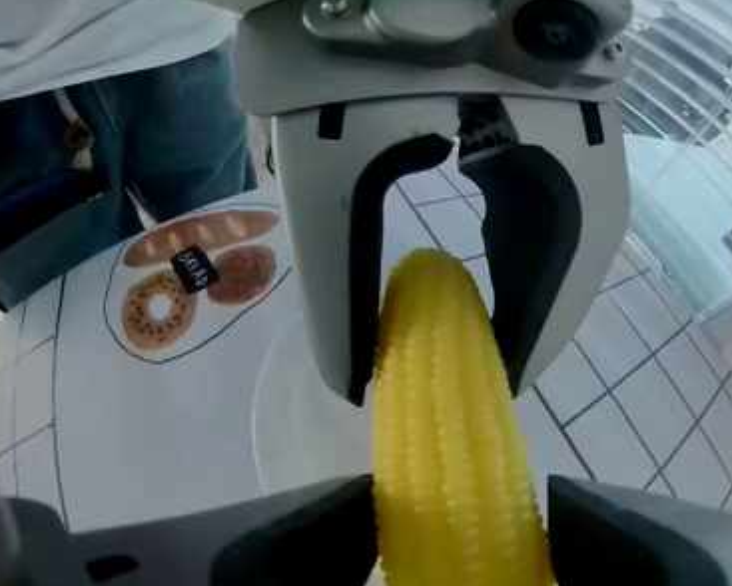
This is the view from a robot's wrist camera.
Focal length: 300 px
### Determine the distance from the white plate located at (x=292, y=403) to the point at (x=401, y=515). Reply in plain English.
10.2 cm or so.

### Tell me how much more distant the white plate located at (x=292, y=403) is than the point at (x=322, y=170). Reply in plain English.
7.9 cm farther.

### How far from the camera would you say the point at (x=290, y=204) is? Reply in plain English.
Approximately 8.4 cm.

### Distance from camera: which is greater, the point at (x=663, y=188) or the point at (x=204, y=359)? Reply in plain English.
I'd go with the point at (x=663, y=188).

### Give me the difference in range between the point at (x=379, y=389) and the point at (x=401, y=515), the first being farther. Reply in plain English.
It's 2.9 cm farther away.

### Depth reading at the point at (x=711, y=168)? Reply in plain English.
About 16.4 cm.

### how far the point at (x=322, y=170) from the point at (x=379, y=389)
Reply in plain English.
Straight line: 6.9 cm.

